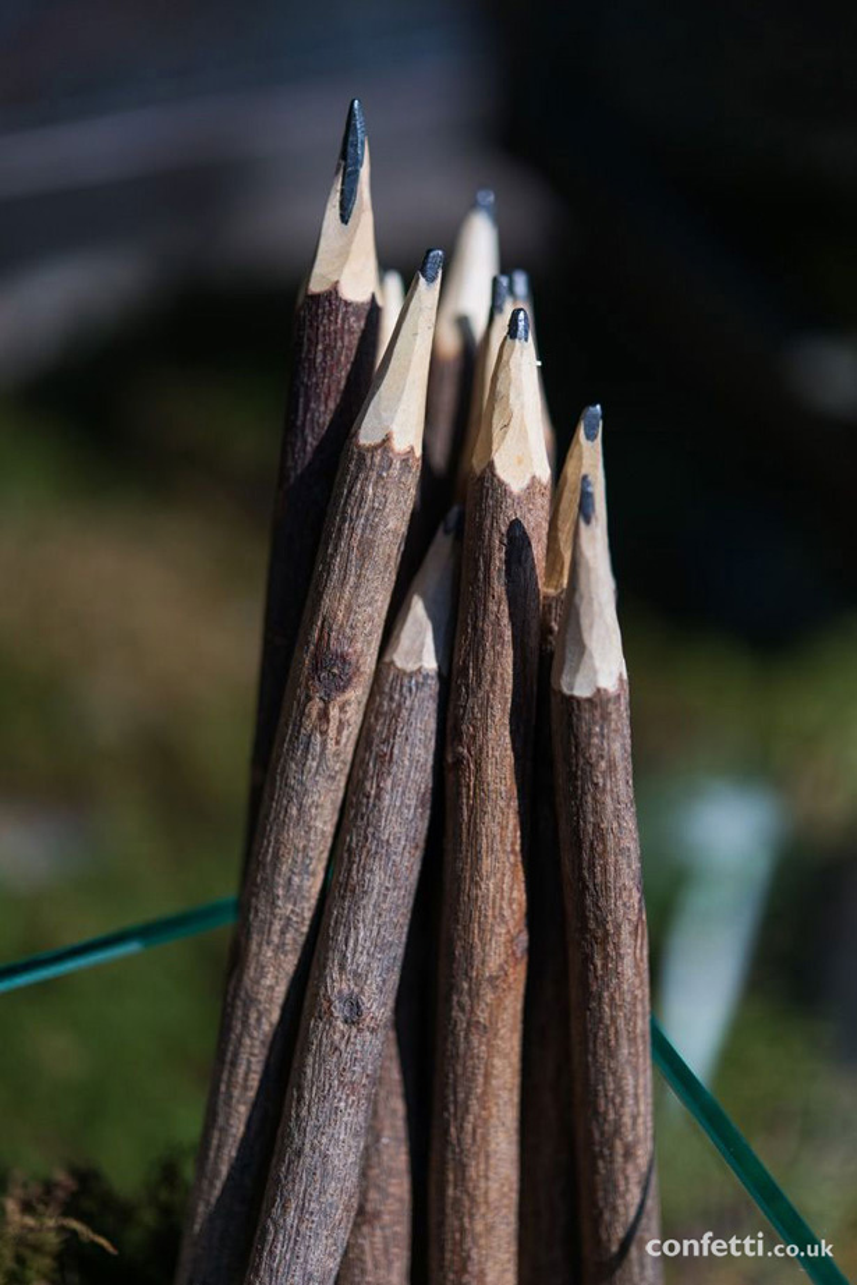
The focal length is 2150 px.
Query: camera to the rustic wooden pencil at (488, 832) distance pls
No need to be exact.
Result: About 24cm.
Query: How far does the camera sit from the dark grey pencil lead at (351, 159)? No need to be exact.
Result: About 23cm.
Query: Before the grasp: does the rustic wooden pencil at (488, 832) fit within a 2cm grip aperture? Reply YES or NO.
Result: YES.
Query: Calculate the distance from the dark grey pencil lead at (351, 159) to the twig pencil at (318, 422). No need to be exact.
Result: About 3cm.
